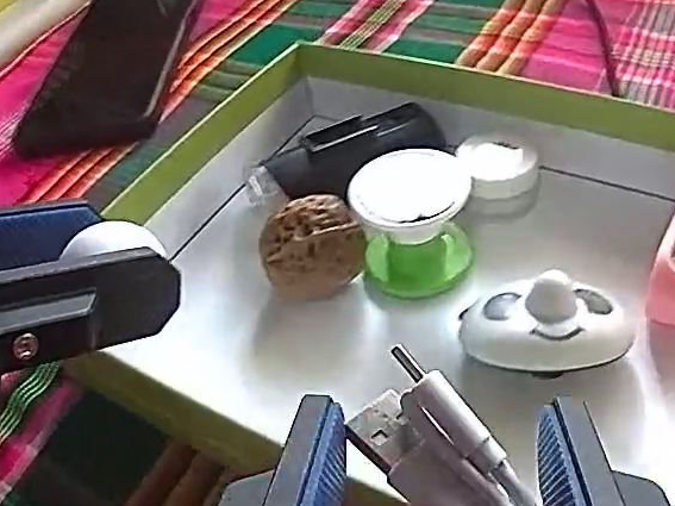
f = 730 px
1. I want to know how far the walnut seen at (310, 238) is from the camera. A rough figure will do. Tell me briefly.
About 8 inches.
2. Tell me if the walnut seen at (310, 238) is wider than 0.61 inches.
Yes.
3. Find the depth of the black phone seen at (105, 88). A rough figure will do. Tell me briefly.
13 inches or so.
